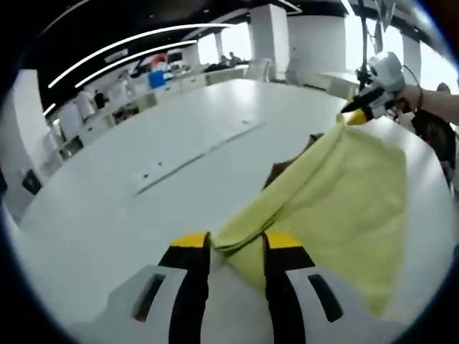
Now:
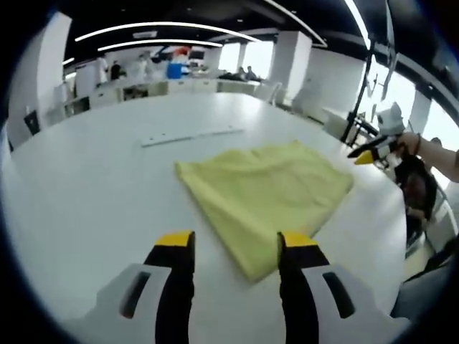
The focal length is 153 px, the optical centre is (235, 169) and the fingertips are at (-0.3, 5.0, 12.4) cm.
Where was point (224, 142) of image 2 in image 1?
[247, 147]
